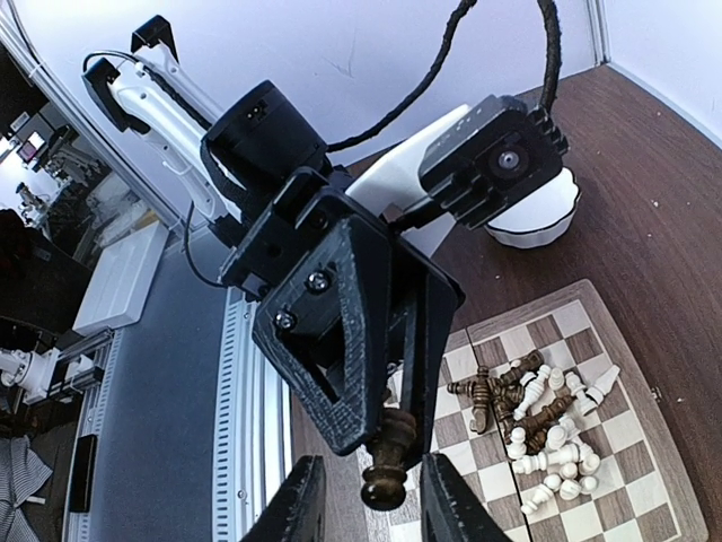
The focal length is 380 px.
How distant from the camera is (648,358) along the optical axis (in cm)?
30.1

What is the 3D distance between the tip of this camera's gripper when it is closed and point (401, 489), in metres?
0.011

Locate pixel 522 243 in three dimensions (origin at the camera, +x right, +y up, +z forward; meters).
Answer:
(0.186, 0.029, 0.430)

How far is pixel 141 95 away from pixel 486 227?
0.397m

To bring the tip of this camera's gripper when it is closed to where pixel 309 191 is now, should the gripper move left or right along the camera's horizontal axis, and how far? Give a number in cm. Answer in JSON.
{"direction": "left", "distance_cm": 2.5}

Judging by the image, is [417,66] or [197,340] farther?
[417,66]

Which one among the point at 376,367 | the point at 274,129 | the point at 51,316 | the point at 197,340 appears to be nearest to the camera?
the point at 376,367

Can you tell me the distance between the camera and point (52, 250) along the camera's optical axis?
130.4cm

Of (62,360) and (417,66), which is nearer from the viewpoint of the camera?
(417,66)

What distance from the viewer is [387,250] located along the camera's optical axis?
13.8cm

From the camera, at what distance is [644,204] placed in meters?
0.396

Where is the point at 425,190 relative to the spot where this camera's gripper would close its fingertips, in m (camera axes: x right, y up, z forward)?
(0.022, 0.085, 0.057)

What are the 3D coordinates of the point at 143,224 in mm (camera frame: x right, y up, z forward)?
(-573, 113, 869)

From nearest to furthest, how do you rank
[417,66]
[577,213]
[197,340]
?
1. [577,213]
2. [197,340]
3. [417,66]

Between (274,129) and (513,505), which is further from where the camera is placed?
(513,505)

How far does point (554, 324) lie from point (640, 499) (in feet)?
0.620

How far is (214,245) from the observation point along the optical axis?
0.750m

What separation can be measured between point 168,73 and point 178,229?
0.625 meters

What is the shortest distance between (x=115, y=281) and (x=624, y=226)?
1.006 metres

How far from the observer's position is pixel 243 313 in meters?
0.589

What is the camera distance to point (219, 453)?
1.455 feet

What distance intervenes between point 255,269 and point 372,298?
0.068m

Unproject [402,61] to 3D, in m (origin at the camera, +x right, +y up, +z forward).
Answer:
(0.065, 0.376, 0.628)

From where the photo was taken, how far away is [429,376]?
0.120m

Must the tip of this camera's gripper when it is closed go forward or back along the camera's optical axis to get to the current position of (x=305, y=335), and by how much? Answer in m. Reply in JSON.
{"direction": "forward", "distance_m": 0.052}

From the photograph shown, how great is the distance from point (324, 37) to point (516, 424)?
63.3 centimetres

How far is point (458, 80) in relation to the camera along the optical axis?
663mm
